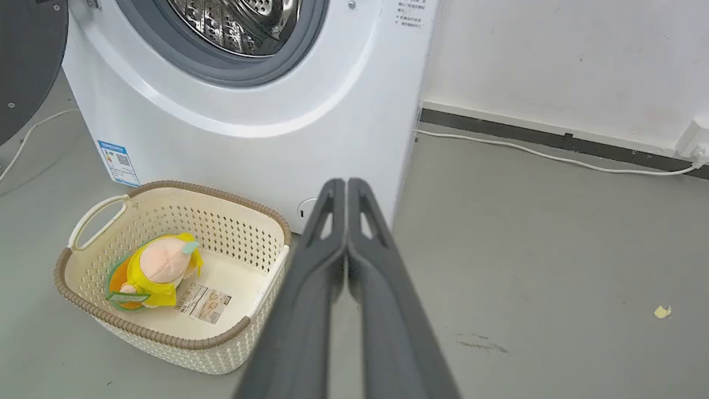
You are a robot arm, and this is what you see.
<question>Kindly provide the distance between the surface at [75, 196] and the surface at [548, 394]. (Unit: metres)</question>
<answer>0.97</answer>
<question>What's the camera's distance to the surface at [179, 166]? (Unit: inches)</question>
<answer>27</answer>
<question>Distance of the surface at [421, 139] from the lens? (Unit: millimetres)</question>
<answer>1025</answer>
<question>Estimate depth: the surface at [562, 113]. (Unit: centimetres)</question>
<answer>96</answer>
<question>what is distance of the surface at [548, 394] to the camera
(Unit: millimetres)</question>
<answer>581</answer>
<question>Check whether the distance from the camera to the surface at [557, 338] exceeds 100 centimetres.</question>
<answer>Nope.</answer>
